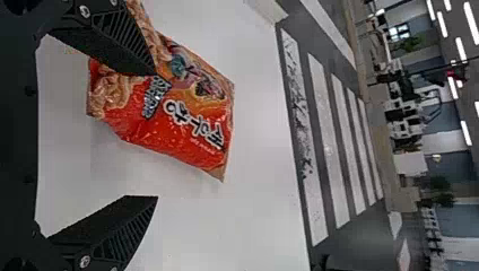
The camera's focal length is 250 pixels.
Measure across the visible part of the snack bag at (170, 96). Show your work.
Physical size ≈ 13.7 cm
Edge pixels: (134, 144), (199, 58)
Apparent size = √((199 - 134)² + (144 - 58)²) = 108 px
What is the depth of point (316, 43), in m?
3.684
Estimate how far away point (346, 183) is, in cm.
344.9
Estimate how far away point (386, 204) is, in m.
5.563
